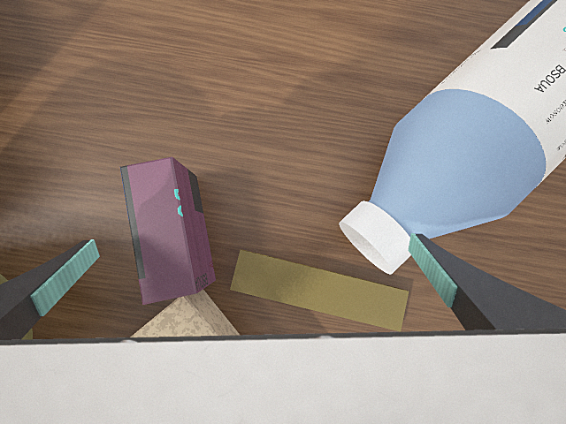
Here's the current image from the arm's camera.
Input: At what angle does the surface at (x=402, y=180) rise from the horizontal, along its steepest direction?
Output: 47°.
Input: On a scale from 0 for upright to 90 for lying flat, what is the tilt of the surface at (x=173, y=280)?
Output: 90°.
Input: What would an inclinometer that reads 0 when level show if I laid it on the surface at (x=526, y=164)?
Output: 25°.
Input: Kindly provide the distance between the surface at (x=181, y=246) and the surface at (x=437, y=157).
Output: 0.101m.
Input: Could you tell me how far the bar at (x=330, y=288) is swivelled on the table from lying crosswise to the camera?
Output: 14°.
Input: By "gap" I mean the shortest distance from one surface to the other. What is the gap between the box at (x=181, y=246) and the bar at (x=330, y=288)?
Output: 0.009m.
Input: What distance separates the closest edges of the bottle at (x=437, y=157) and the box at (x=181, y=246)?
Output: 0.062m.
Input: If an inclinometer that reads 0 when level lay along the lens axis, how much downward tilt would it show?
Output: 85°.
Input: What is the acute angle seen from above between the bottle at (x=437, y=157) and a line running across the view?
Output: 43°.
